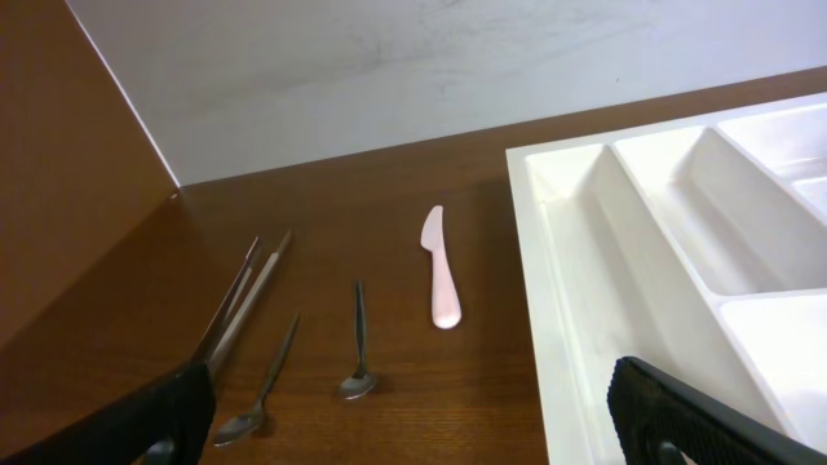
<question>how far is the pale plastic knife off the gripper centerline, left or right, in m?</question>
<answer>0.024 m to the right</answer>
